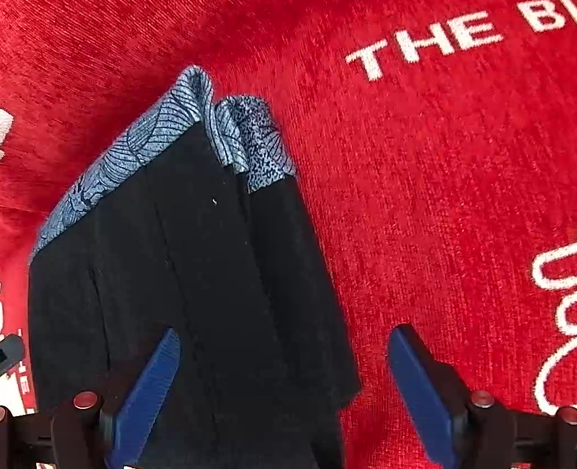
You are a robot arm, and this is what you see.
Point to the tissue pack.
I'd need a view that shows the tissue pack, and this one doesn't.

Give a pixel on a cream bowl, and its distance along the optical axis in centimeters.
I can't answer that: there isn't a cream bowl in the photo.

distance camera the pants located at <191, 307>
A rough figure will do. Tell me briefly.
Around 14 cm.

